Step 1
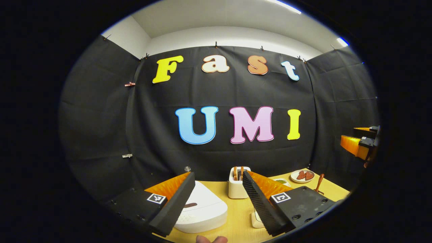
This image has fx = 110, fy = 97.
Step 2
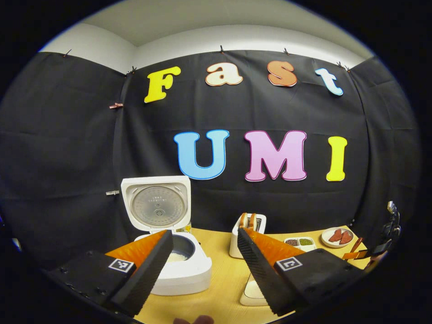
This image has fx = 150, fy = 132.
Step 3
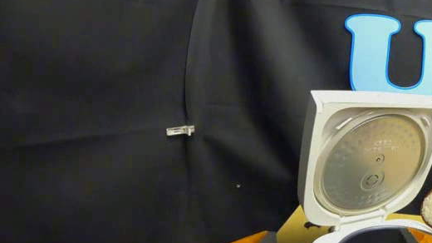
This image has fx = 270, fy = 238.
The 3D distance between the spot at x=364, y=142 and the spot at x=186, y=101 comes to 0.672 meters.
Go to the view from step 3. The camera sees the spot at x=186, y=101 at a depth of 0.914 meters.
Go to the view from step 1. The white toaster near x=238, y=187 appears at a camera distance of 0.465 meters.
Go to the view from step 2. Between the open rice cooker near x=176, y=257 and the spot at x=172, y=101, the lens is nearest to the open rice cooker near x=176, y=257.
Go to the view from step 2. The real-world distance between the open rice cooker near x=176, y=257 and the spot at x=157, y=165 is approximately 0.639 meters.
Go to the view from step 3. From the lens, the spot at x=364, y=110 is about 0.304 meters away.
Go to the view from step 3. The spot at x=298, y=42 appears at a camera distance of 0.743 meters.
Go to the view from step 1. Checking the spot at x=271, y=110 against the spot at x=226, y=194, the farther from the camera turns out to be the spot at x=271, y=110.
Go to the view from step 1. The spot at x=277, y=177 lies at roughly 0.666 meters from the camera.
